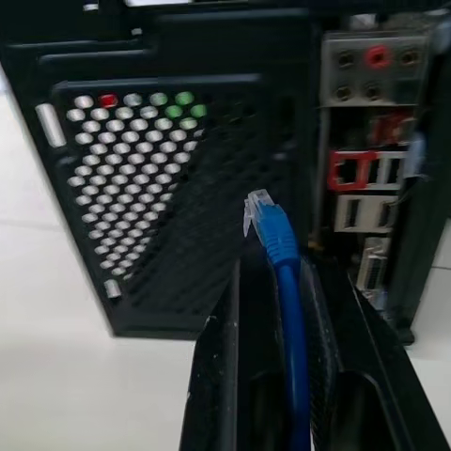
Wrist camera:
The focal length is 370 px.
(1) Suppose the planner mirrors the frame horizontally. Which side, right or left, holds the small red-edged port near (378, 55)?
Solution: left
(2) If you stood in front of the camera looking at it, would the small red-edged port near (378, 55) be on your left?
Solution: yes
(3) In a top-to-bottom list of what's in the photo, would the small red-edged port near (378, 55) be placed ahead of the red-framed port near (364, 159)?
Solution: yes
